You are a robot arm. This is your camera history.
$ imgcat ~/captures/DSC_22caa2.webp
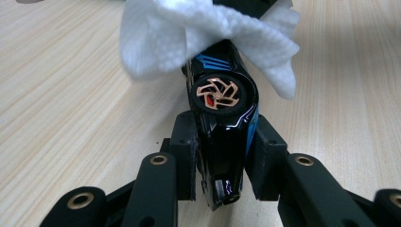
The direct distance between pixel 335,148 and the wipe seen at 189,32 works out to 12 centimetres.
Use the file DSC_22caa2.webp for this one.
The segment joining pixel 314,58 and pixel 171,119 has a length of 15 centimetres.
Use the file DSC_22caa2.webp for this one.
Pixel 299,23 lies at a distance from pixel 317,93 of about 11 centimetres.
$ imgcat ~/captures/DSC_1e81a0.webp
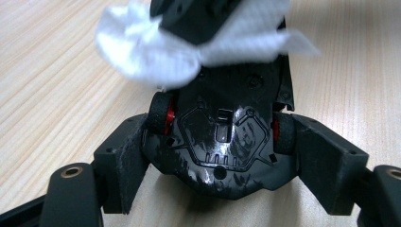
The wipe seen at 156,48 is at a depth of 9 centimetres.
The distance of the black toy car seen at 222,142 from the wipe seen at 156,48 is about 5 centimetres.
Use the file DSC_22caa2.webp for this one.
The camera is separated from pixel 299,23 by 23 centimetres.
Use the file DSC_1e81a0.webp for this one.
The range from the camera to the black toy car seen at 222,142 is 8 centimetres.
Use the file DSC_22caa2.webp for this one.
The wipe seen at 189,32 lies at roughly 8 centimetres from the camera.
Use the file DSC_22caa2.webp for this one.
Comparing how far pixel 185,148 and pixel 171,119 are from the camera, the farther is pixel 171,119.
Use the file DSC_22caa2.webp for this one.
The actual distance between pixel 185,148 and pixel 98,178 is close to 9 centimetres.
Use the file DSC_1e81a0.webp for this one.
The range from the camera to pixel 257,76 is 9 centimetres.
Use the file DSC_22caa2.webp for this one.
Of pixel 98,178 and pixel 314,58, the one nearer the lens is pixel 98,178.
